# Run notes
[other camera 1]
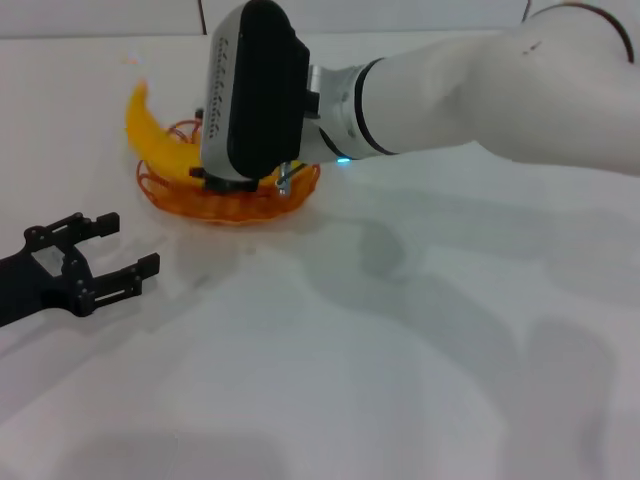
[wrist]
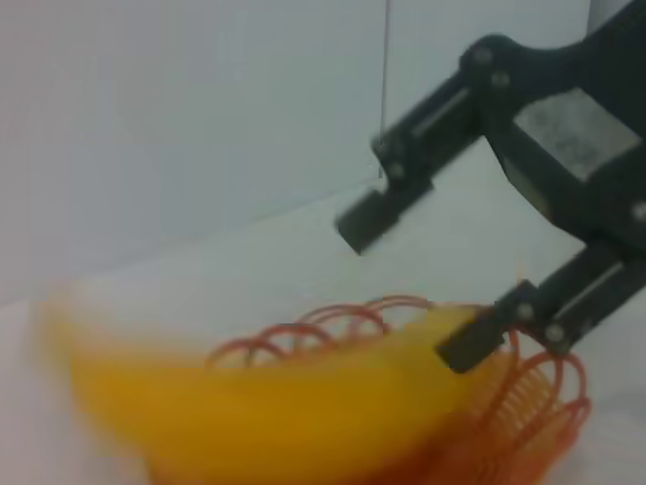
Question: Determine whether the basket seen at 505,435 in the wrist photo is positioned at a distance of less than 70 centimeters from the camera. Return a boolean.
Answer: true

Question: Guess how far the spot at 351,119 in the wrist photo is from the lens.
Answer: roughly 66.3 centimeters

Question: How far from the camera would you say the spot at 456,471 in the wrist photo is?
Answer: roughly 32.3 centimeters

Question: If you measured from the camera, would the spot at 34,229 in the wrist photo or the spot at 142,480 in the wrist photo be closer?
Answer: the spot at 142,480 in the wrist photo

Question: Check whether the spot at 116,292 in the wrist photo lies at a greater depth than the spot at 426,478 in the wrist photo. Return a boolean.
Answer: true

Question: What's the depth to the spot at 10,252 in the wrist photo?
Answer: roughly 46.6 centimeters

